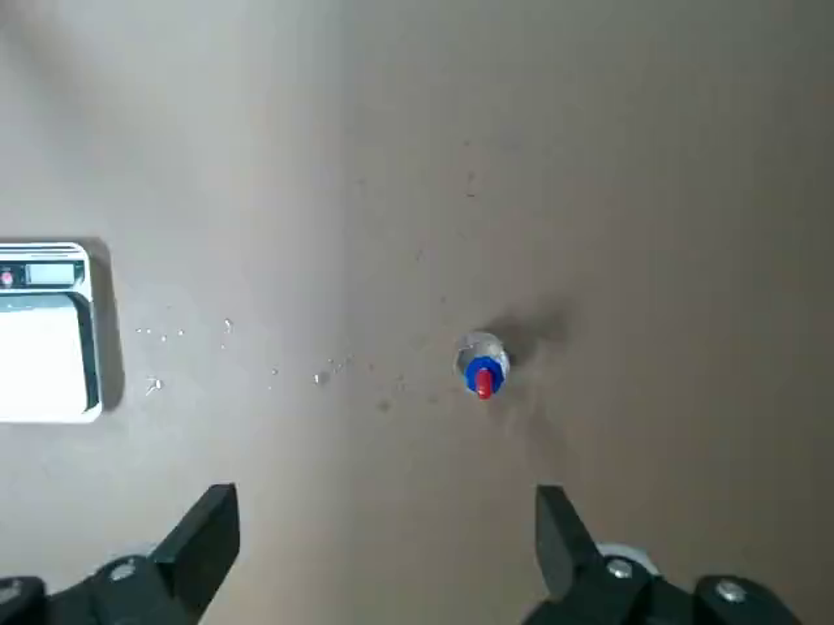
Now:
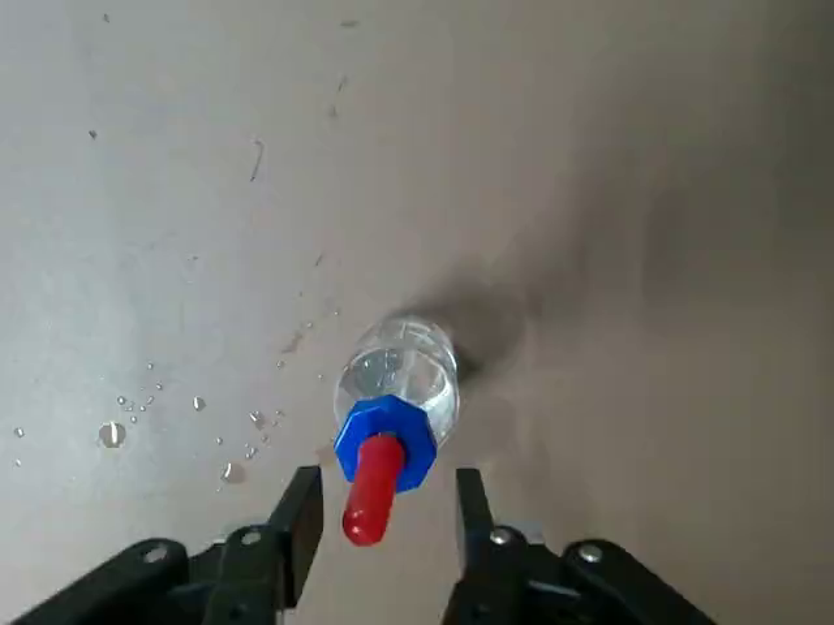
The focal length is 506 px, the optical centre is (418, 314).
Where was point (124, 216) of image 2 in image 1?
[352, 270]
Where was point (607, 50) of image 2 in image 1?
[587, 218]
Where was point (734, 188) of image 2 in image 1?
[643, 285]
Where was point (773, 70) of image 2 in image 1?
[661, 235]
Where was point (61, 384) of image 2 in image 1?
[303, 349]
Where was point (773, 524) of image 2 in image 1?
[660, 459]
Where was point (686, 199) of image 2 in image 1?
[620, 288]
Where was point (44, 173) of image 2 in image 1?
[318, 246]
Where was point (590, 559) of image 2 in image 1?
on the gripper
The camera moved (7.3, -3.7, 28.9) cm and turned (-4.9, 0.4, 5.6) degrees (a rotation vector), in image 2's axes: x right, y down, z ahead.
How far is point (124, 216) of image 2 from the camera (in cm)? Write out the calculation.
Same point in image 1: (352, 270)
Lens distortion: small
Without the rotation = (352, 270) rotated by (4.9, -0.4, -5.6) degrees = (342, 233)
Shift in x = 342 - 124 = 218 px
Pixels from centre = 342 - 418 = -76 px
Depth = (focal length × move right - pixels from centre × move ahead) / shift = (506 × 7.3 - (-76) × 28.9) / 218 = (3693.8 - (-2196.4)) / 218 = 5890.2 / 218 = 27.0 cm
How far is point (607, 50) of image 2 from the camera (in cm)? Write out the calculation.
Same point in image 1: (587, 218)
Lens distortion: small
Without the rotation = (587, 218) rotated by (4.9, -0.4, -5.6) degrees = (574, 156)
Shift in y = 156 - 50 = 106 px
Pixels from centre = 156 - 314 = -158 px
Depth = (focal length × move down - pixels from centre × move ahead) / shift = (506 × (-3.7) - (-158) × 28.9) / 106 = (-1872.2 - (-4566.2)) / 106 = 2694 / 106 = 25.4 cm
